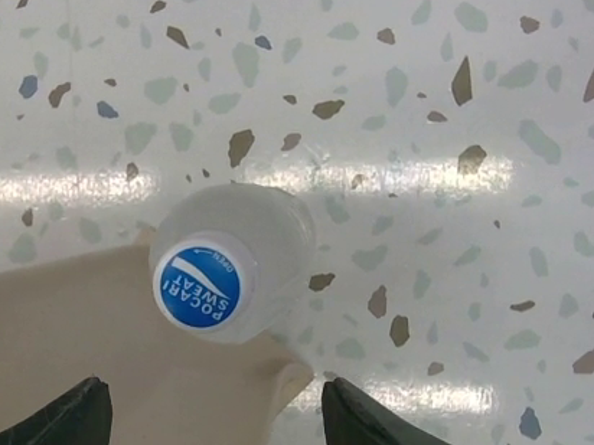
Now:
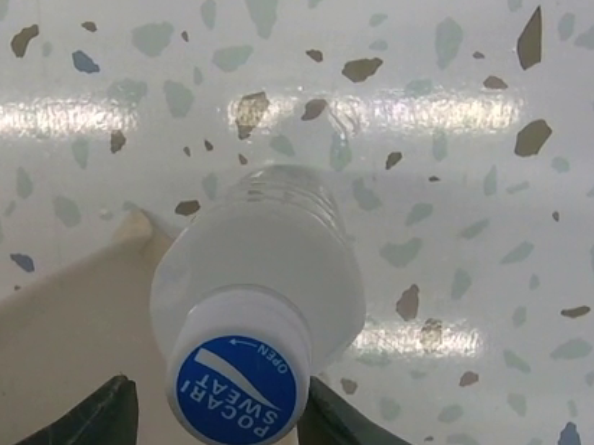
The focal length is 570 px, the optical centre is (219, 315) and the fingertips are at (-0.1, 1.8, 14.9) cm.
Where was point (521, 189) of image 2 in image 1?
[465, 202]
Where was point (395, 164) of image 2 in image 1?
[360, 184]
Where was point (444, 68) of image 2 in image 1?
[395, 106]
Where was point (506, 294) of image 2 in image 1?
[461, 292]
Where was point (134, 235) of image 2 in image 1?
[144, 244]
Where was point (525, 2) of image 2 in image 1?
[455, 53]
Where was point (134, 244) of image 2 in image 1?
[142, 248]
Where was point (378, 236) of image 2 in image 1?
[349, 245]
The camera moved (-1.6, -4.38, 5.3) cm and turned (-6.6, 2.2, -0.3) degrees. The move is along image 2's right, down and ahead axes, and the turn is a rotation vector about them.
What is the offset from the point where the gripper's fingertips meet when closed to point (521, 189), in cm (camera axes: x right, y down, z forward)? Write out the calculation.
Same point in image 1: (465, 202)
Lens distortion: small
Without the rotation = (465, 202) rotated by (6.6, -2.2, 0.3) degrees = (447, 136)
Shift in x = 447 - 521 = -74 px
Pixels from centre = 447 - 219 = 228 px
Depth = (focal length * move right - pixels from centre * move ahead) / shift = (570 * (-1.6) - 228 * 5.3) / (-74) = (-912 - 1208.4) / (-74) = -2120.4 / (-74) = 28.7 cm
Right of the camera: about 15.5 cm
Down from the camera: about -6.4 cm
Offset = (right, down, depth) - fingertips = (15.5, -6.4, 28.7) - (-0.1, 1.8, 14.9) = (15.6, -8.2, 13.8) cm
Would closing now pinch that exact spot? no
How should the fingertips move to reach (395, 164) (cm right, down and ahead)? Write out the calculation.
Same point in image 1: (360, 184)
Lens distortion: small
Without the rotation = (360, 184) rotated by (6.6, -2.2, 0.3) degrees = (342, 115)
Shift in x = 342 - 395 = -53 px
Pixels from centre = 342 - 219 = 123 px
Depth = (focal length * move right - pixels from centre * move ahead) / shift = (570 * (-1.6) - 123 * 5.3) / (-53) = (-912 - 651.9) / (-53) = -1563.9 / (-53) = 29.5 cm
Right of the camera = (x - centre x) * depth / focal length = (395 - 219) * 29.5 / 570 = 9.1 cm
Down from the camera = (y - centre y) * depth / focal length = (164 - 315) * 29.5 / 570 = -7.8 cm
Offset = (right, down, depth) - fingertips = (9.1, -7.8, 29.5) - (-0.1, 1.8, 14.9) = (9.2, -9.6, 14.6) cm
Would closing now pinch that exact spot? no
